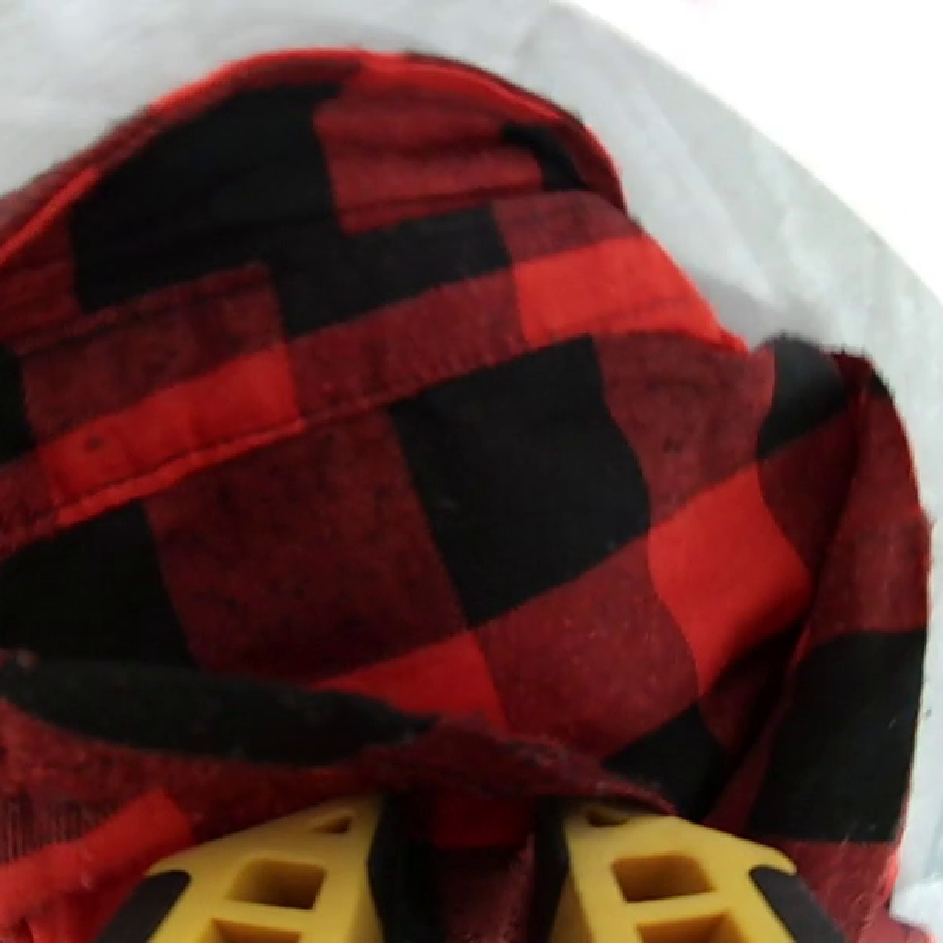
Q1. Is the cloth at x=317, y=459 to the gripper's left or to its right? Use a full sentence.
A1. To grasp the cloth at x=317, y=459, the jaws have to slide left.

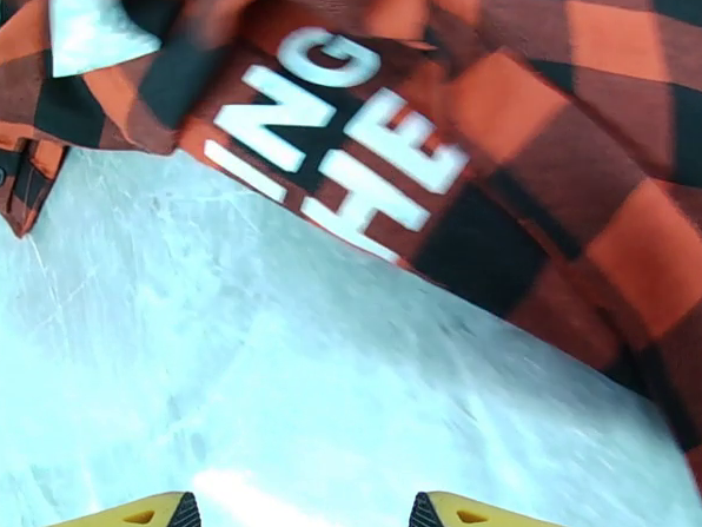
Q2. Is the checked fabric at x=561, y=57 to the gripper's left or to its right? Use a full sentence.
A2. To grasp the checked fabric at x=561, y=57, the jaws have to slide right.

